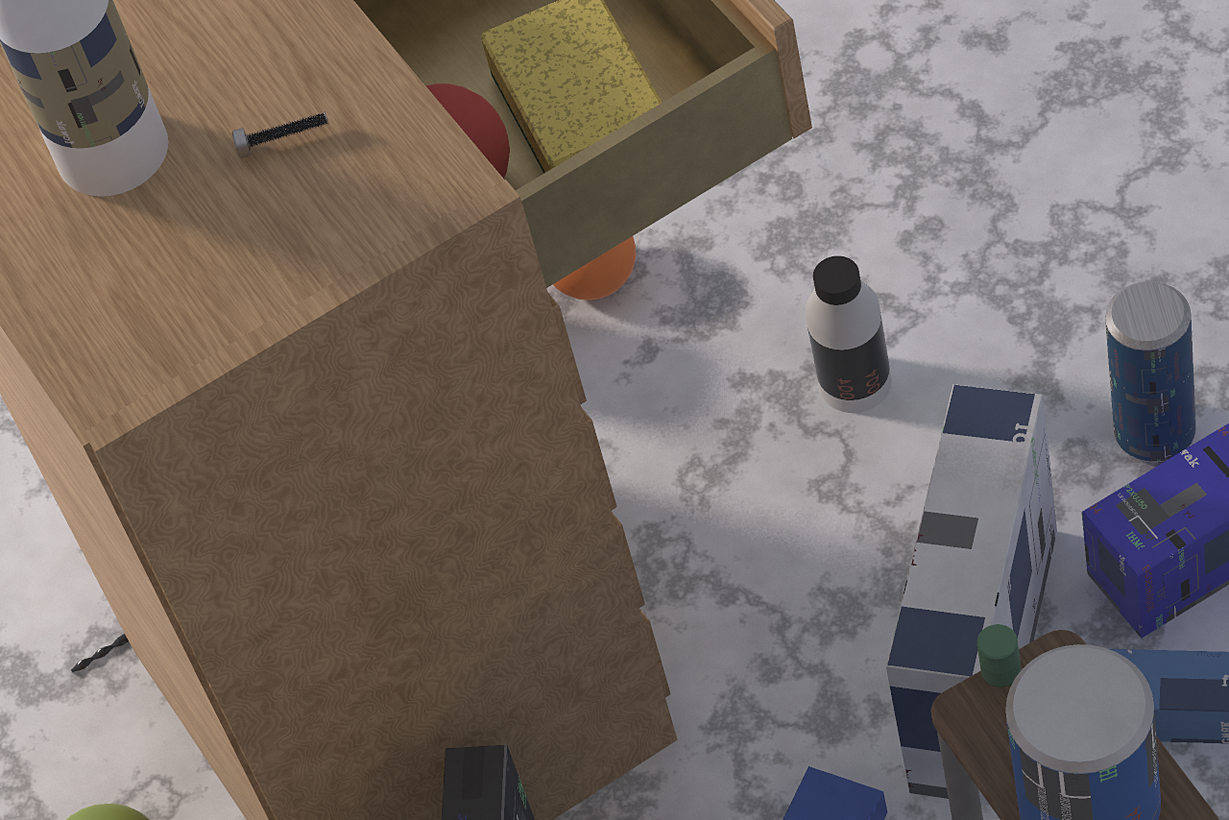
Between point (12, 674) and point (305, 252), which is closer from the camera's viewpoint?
point (305, 252)

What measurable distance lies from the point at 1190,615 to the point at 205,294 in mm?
751

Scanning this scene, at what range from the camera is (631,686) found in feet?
7.19

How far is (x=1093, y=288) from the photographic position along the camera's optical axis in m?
2.42

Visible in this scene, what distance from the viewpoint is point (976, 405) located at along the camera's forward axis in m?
2.19

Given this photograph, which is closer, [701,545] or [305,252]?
[305,252]

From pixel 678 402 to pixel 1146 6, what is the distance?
0.46 metres

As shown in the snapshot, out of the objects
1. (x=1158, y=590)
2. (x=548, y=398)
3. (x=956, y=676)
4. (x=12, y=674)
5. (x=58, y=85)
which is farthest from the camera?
(x=12, y=674)

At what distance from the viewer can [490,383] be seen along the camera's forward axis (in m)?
1.90

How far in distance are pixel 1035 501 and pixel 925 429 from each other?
17.9 cm

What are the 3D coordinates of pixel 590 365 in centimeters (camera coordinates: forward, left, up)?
(244.5, 1.7, 3.1)

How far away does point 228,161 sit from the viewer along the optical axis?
185.7 centimetres

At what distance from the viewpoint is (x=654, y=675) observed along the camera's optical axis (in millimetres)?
2199

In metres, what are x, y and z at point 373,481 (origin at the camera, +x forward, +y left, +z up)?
(1.906, 0.129, -0.038)

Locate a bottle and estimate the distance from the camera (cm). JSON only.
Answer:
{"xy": [847, 337], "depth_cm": 231.9}

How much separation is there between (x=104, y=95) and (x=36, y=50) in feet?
0.16

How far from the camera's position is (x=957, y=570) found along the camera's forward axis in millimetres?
2122

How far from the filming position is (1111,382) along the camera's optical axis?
2.29 m
